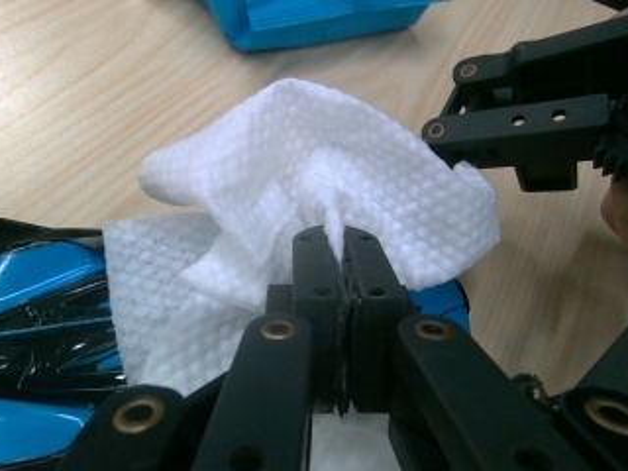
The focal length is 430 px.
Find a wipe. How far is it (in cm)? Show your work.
Position in the image: (307, 185)
Edge pixels: (111, 291), (431, 151)
Span in pixels = sqrt((431 - 111)^2 + (291 - 151)^2) = 349 px
Actual span ≈ 8.3 cm
Distance from the camera = focal length * actual span / span in pixels = 430 * 8.3 / 349 = 10.2 cm
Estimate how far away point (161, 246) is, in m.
0.102
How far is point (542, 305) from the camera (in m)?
0.161
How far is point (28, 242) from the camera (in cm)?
11.4
